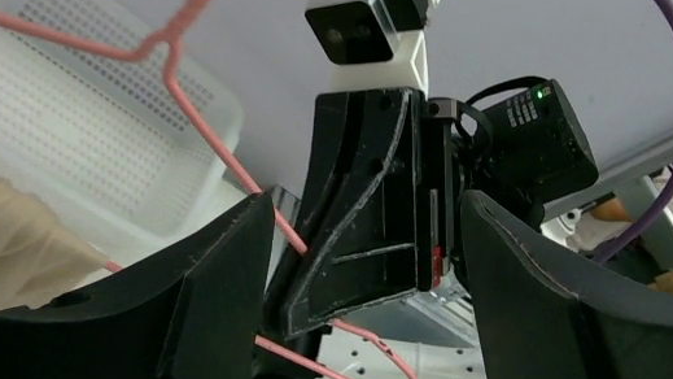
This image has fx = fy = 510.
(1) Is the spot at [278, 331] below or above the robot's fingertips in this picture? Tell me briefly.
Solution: The spot at [278, 331] appears below the robot's fingertips in the picture.
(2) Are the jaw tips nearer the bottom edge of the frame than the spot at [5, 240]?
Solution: No.
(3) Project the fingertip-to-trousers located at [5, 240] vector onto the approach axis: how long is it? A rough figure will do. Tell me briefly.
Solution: I'd say 3 centimeters.
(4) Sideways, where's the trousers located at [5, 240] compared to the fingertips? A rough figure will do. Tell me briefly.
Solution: It comes to 17 centimeters to the left.
